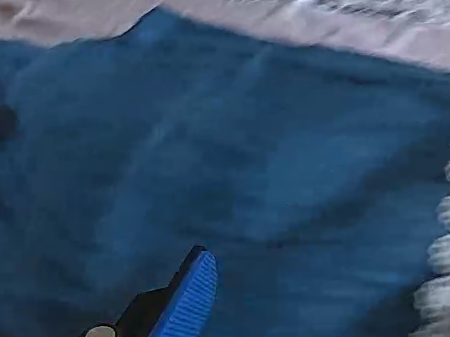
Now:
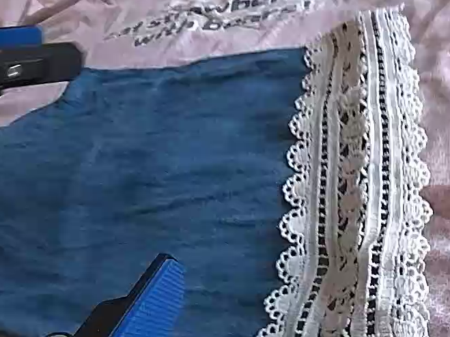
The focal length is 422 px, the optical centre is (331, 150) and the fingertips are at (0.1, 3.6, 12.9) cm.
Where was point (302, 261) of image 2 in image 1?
out of view
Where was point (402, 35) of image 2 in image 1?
out of view
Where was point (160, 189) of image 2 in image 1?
[255, 206]
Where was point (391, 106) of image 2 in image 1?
out of view
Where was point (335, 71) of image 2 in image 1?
out of view
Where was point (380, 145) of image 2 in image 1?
out of view
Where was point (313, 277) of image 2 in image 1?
out of view
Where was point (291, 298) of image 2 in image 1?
out of view
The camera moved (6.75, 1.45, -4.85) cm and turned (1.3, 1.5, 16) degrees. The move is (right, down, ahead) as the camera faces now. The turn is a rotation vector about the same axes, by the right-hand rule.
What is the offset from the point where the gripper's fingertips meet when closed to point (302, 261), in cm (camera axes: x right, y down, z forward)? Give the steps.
In image 1: out of view, so can't triangulate
Estimated depth ≈ 17.4 cm
Right of the camera = (x - centre x) × depth / focal length = (302 - 331) × 17.4 / 422 = -1.2 cm
Down from the camera = (y - centre y) × depth / focal length = (261 - 150) × 17.4 / 422 = 4.6 cm
Offset = (right, down, depth) - fingertips = (-1.2, 4.6, 17.4) - (0.1, 3.6, 12.9) = (-1.3, 1.0, 4.5) cm
Would the fingertips close on that exact spot? no
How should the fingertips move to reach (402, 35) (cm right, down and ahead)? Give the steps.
In image 1: out of view, so can't triangulate
Estimated depth ≈ 22.7 cm
Right of the camera ≈ 4.0 cm
Down from the camera ≈ -6.4 cm
Offset = (right, down, depth) - fingertips = (4.0, -6.4, 22.7) - (0.1, 3.6, 12.9) = (3.9, -10.0, 9.8) cm
Would the fingertips close on that exact spot? no
